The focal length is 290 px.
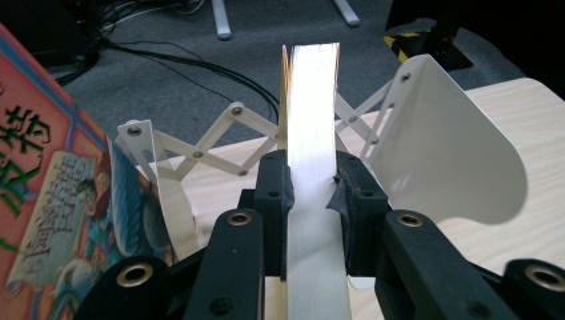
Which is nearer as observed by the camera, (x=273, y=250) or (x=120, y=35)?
(x=273, y=250)

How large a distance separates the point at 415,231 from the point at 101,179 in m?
0.195

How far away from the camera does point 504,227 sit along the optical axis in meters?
0.339

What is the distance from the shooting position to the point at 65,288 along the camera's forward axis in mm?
143

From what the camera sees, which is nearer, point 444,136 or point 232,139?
point 444,136

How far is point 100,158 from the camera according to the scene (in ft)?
0.637

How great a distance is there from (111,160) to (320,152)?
17.2 cm

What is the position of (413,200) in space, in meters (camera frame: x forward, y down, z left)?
(0.302, 0.042, -0.138)

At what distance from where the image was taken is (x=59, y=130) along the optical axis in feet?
0.527

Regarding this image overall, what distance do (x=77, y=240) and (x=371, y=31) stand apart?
1760 millimetres

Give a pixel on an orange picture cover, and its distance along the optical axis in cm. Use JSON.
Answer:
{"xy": [40, 186], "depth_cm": 14.1}

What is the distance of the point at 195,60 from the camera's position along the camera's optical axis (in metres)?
1.438

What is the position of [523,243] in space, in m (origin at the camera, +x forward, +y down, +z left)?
(0.329, 0.096, -0.277)

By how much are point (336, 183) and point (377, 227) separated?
20mm

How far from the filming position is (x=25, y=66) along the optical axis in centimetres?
14.6

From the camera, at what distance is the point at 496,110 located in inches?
17.60

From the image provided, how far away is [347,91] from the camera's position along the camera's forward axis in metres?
1.343

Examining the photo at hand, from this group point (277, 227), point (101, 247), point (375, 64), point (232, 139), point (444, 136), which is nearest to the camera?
point (277, 227)
